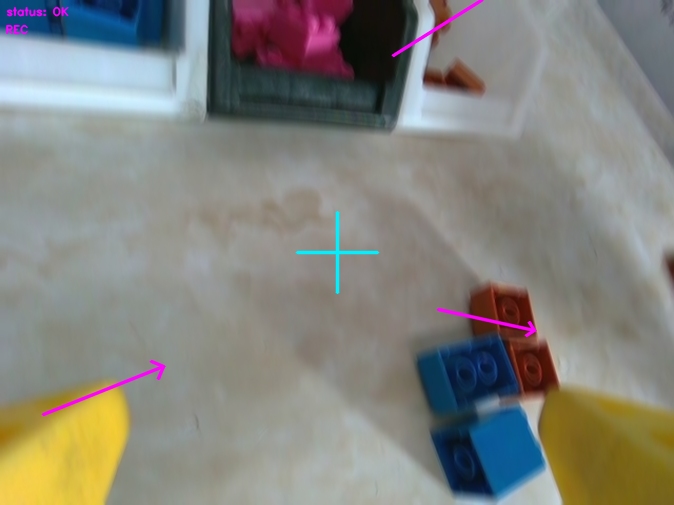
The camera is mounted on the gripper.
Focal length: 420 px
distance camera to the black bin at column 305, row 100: 239 mm
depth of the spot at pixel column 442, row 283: 270 mm
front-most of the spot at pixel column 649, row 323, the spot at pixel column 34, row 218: The spot at pixel column 34, row 218
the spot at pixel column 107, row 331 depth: 181 mm
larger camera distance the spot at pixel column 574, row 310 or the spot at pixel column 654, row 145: The spot at pixel column 654, row 145
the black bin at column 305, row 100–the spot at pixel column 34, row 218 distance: 150 mm
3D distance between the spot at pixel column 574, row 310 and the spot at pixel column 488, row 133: 150 mm
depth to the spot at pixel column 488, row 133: 310 mm
